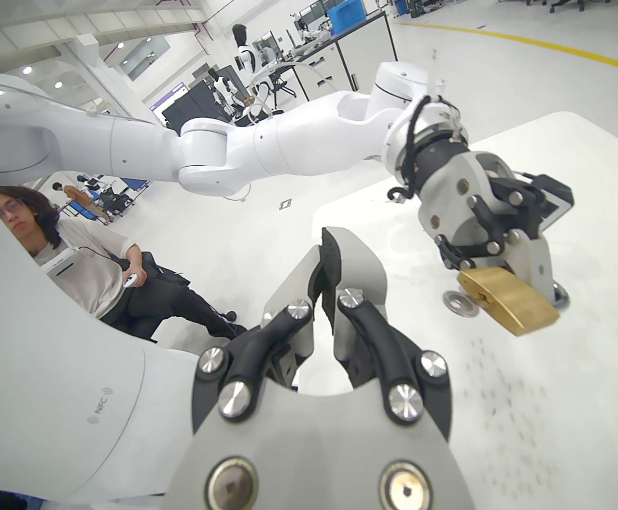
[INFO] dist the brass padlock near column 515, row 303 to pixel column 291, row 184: 275 centimeters
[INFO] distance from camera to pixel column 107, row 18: 369 centimeters
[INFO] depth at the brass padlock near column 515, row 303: 12 centimeters
